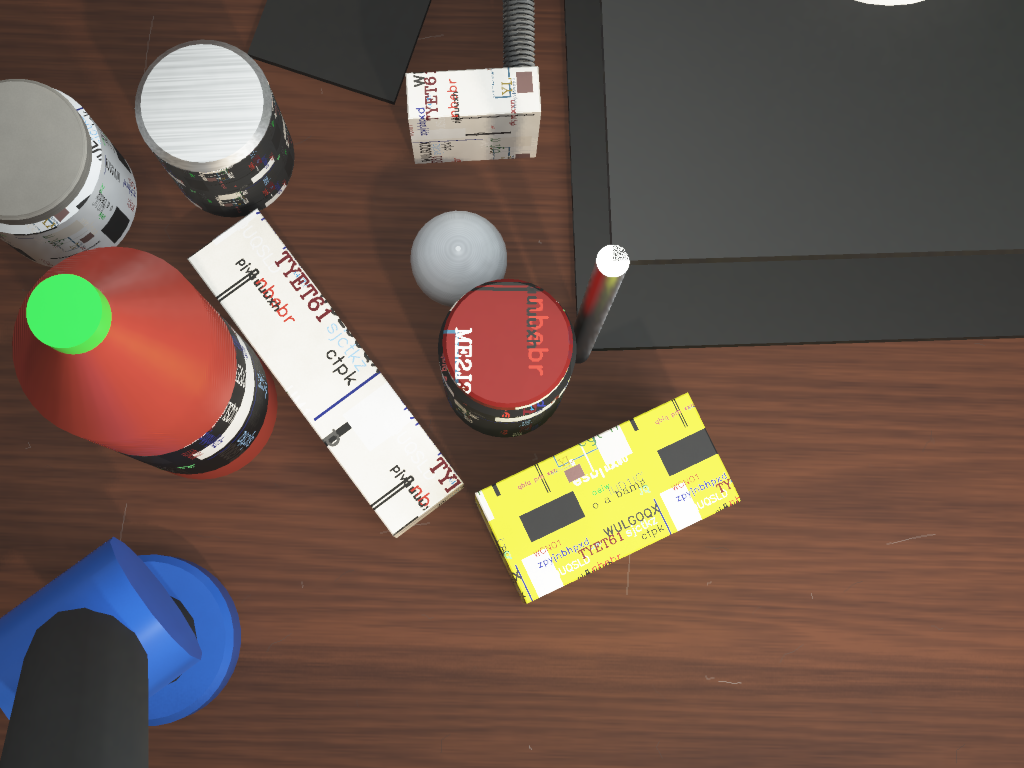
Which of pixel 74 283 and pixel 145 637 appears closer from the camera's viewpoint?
pixel 74 283

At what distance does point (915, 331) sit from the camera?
0.931m

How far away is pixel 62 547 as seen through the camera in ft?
3.000

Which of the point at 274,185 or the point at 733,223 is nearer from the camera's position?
the point at 733,223

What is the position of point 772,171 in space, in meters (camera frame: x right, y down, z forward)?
(0.115, -0.094, 0.689)

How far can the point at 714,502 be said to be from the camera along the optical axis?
840 millimetres

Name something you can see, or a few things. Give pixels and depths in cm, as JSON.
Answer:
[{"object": "box", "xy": [474, 114], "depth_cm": 86.0}, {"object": "bottle", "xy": [142, 365], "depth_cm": 66.3}]

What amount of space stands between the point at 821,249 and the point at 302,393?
336 millimetres

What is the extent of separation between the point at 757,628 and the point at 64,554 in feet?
1.342

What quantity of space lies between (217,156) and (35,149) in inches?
3.78

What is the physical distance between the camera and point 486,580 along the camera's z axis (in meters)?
0.916

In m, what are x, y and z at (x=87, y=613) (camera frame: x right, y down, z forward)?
(-0.192, 0.104, 0.706)

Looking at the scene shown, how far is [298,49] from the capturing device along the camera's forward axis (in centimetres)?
95.1

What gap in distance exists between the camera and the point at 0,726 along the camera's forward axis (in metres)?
0.900

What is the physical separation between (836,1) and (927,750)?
1.470ft

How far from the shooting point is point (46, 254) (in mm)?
894

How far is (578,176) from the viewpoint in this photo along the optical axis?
3.084ft

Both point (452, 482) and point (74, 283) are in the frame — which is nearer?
point (74, 283)
